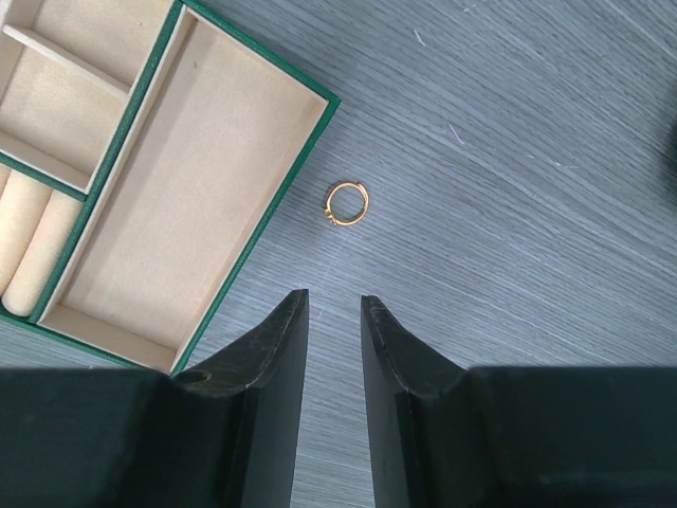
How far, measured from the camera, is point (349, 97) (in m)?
0.188

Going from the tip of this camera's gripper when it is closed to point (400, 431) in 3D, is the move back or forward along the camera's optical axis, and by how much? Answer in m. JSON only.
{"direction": "back", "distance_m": 0.095}

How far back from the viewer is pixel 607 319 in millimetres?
258

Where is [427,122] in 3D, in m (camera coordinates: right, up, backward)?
(0.042, 0.063, -0.198)

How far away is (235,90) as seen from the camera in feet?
0.579

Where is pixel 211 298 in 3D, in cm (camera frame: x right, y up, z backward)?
(-6.1, -2.2, -19.7)

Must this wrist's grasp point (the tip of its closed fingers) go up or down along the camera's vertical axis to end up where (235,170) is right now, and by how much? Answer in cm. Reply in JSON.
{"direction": "up", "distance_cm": 5.6}

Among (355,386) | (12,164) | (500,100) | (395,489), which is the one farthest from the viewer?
(355,386)

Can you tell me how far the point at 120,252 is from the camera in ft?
0.633

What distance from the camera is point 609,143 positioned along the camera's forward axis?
0.216 metres

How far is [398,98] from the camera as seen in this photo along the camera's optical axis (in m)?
0.192

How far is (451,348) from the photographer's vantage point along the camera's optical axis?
0.248 meters

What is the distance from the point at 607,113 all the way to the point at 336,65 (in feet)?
0.464

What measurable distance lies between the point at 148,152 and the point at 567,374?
0.608ft

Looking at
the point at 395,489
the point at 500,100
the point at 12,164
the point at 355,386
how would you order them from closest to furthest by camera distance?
1. the point at 395,489
2. the point at 12,164
3. the point at 500,100
4. the point at 355,386

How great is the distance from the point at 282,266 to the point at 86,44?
12.4cm

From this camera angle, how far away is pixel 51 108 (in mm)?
167

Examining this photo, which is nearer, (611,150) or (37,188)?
(37,188)

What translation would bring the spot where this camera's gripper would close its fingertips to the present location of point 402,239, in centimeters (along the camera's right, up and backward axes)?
(3.5, 2.5, -6.8)

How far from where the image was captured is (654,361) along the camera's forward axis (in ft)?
0.911

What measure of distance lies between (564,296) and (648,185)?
0.076 metres

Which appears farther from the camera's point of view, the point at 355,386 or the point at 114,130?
the point at 355,386

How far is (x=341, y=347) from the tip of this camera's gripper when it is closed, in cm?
9.3

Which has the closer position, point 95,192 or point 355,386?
point 95,192

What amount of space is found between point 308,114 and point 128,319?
0.133 m

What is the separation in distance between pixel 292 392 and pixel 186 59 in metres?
0.141

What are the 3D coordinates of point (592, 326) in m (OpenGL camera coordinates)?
(0.159, -0.046, -0.259)
